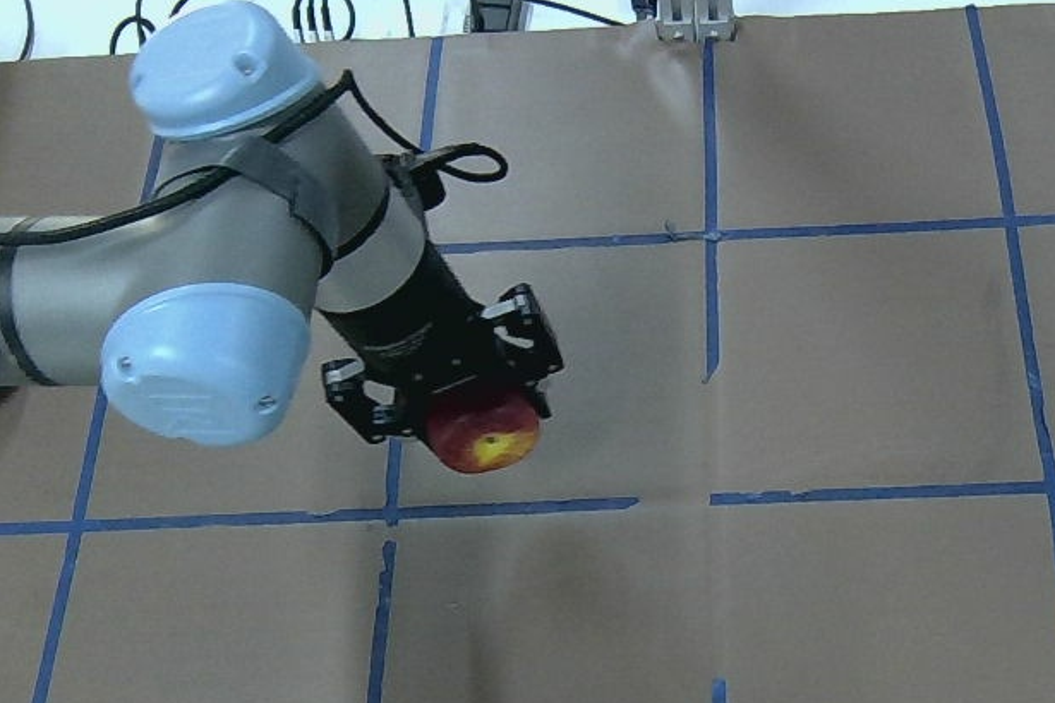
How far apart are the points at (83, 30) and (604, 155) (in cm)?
61.3
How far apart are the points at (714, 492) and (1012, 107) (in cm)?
44.3
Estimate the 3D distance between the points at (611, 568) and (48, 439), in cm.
46.4
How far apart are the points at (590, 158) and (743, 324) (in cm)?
21.7
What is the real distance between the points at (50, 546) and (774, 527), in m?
0.544
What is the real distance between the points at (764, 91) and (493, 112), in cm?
23.7
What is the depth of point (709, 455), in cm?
90.1
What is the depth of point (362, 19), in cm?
119.5
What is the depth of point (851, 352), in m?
0.932
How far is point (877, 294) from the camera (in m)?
0.949
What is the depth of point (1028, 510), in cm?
86.6
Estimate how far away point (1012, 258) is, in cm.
95.4
